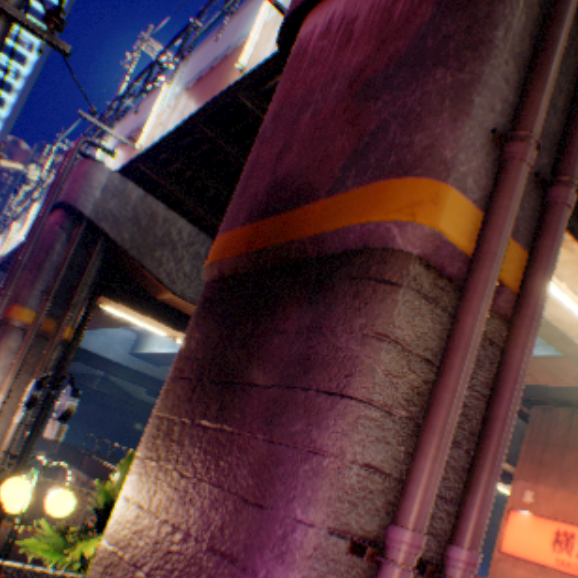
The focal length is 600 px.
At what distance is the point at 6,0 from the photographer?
4.76m

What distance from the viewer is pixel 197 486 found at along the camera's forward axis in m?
4.41

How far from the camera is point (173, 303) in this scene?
18194 mm

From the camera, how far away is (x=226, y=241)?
6.05 metres

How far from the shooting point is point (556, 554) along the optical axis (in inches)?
725

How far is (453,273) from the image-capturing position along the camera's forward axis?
4046mm

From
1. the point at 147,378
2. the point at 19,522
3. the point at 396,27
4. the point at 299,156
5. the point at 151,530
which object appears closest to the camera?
the point at 151,530

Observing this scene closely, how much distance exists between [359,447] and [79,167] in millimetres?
14898

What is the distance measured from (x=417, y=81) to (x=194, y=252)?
13698 mm

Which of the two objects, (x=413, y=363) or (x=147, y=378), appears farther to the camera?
(x=147, y=378)

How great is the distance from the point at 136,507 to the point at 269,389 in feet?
6.14

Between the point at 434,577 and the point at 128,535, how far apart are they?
106 inches

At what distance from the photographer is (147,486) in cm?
510

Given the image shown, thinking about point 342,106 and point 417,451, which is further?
point 342,106

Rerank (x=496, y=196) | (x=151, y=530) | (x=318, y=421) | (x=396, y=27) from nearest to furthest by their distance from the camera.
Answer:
(x=318, y=421), (x=496, y=196), (x=151, y=530), (x=396, y=27)

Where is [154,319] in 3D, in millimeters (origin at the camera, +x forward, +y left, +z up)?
(18348, 3939, -1028)

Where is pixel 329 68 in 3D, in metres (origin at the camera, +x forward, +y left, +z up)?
(5.91, -0.40, 2.01)

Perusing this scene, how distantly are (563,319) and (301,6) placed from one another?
5215 mm

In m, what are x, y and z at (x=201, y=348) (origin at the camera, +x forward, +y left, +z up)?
(5.51, 0.77, -0.56)

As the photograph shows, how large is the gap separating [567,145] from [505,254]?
96 centimetres

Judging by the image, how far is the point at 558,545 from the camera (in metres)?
18.5

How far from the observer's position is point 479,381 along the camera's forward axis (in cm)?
415

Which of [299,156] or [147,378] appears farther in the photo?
[147,378]
